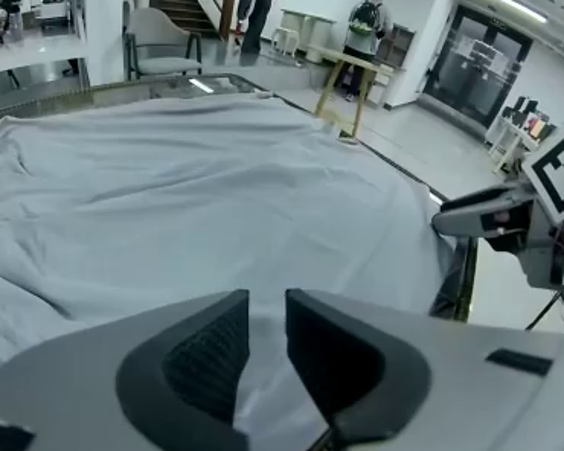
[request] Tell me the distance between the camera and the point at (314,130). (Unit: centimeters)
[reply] About 36.0 centimeters
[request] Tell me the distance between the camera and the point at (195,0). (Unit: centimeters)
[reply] About 290.8 centimeters
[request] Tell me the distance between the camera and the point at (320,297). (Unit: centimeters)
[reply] About 9.9 centimeters
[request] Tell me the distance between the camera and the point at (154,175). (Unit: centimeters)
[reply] About 19.9 centimeters
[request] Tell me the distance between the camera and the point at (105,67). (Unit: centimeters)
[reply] About 101.8 centimeters
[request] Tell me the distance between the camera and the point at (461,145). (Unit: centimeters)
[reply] About 318.5 centimeters
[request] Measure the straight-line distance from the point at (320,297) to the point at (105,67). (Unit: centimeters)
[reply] About 179.6 centimeters
